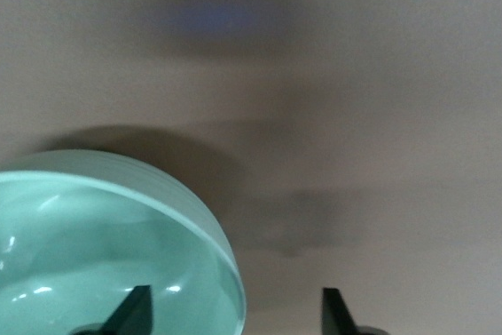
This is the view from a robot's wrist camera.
finger alignment to the green bowl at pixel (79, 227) (centimetres) = left by 8.5, up by 3.1
the green bowl approach depth from the gripper tips (centimetres) = 1.9
